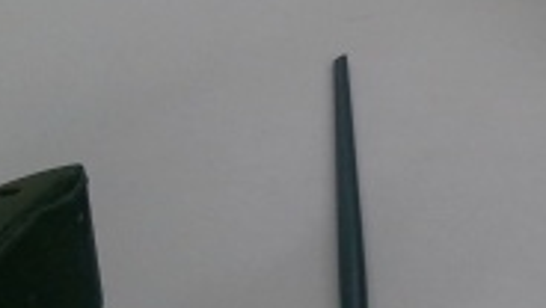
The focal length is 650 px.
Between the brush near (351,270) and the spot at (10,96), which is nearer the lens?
the brush near (351,270)
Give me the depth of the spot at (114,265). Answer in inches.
7.4 inches
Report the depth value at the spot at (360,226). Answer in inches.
7.8 inches
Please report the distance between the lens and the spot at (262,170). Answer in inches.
8.3 inches
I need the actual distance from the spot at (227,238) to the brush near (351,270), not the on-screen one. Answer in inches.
1.5 inches
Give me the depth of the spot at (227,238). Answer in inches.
7.7 inches
